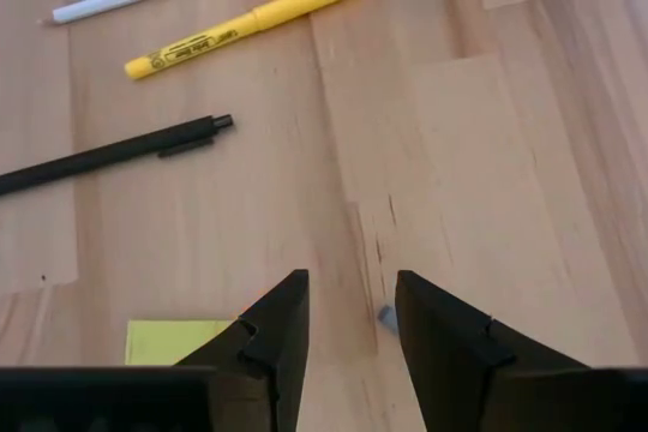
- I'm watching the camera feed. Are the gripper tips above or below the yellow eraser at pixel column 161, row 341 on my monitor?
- Above
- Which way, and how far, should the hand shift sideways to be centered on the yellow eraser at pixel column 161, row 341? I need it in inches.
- Left by 3.3 in
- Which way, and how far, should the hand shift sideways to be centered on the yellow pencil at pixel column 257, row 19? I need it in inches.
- Left by 1.7 in
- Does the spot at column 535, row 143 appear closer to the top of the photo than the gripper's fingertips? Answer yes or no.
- Yes
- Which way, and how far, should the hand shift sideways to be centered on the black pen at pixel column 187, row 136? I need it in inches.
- Left by 3.1 in
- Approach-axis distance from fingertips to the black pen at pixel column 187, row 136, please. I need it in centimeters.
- 10.3 cm
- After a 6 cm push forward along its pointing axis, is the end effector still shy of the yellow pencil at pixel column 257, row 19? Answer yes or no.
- Yes
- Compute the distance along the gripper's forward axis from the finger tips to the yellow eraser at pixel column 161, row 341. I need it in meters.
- 0.050 m
